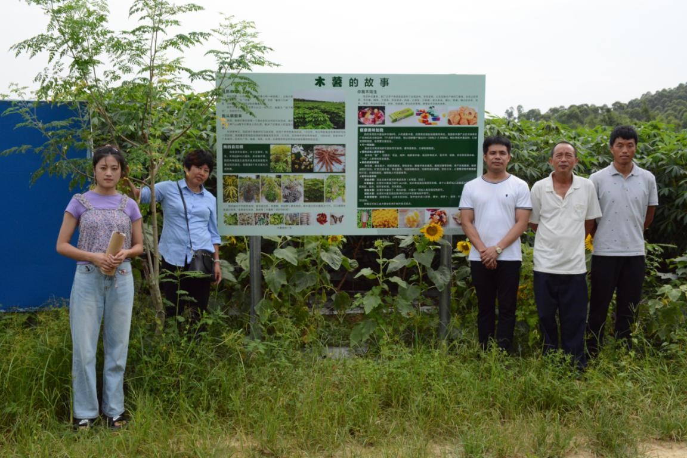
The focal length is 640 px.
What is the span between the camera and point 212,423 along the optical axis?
3.66 metres

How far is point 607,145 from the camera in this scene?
6344 millimetres

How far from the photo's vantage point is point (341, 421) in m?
3.65

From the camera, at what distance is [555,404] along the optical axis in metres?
3.91

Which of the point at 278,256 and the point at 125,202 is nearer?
the point at 125,202

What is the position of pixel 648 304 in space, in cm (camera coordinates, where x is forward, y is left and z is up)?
(485, -231, -57)

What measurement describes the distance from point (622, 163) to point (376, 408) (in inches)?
97.3

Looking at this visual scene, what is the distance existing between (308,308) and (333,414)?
5.75 feet

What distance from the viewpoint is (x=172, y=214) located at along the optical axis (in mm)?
4320

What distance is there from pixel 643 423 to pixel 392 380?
57.9 inches

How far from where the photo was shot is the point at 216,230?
4566 millimetres

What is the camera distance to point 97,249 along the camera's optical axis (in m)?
3.55

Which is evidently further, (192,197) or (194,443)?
(192,197)

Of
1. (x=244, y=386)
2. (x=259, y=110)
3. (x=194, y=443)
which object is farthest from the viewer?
(x=259, y=110)

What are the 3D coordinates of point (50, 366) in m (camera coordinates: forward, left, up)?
(3.92, 1.79, -0.84)

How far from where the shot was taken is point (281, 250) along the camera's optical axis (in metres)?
4.97

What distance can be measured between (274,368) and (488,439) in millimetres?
1400

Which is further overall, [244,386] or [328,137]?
[328,137]

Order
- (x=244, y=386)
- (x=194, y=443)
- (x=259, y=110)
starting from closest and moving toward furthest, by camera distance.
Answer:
(x=194, y=443) < (x=244, y=386) < (x=259, y=110)

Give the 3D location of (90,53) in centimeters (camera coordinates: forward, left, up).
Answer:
(390, 154, 106)

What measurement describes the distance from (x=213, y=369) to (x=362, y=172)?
1.87 meters

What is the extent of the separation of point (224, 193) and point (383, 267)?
1.85m

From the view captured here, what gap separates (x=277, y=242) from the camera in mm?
5465
